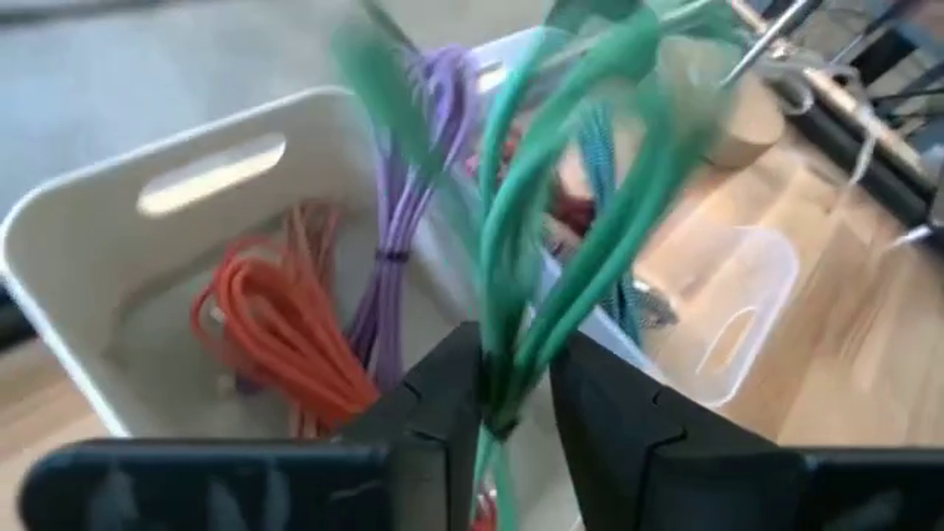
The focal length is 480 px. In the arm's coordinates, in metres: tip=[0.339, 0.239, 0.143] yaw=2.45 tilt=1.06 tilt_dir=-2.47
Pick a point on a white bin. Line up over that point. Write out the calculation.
White bin: at (89, 252)
Going straight down, the gripper lands at: (519, 353)
Error right in the picture ≈ -0.126 m
Error up in the picture ≈ 0.052 m
Picture right, in the arm's axes = (cos(yaw), sin(yaw)) = (cos(2.45), sin(2.45)) = (-0.770, 0.638)
Picture up, in the arm's axes = (-sin(yaw), cos(yaw)) = (-0.638, -0.770)
Move = error right × picture right + error up × picture up = -0.126 × (-0.770, 0.638) + 0.052 × (-0.638, -0.770) = (0.064, -0.120) m
Target = tip + move = (0.339, 0.239) + (0.064, -0.120) = (0.403, 0.119) m
Length of the move = √(0.064² + (-0.120)²) = 0.136 m
Lined up before the move (within 0.02 m)? 0.136 ≥ 0.02, so no
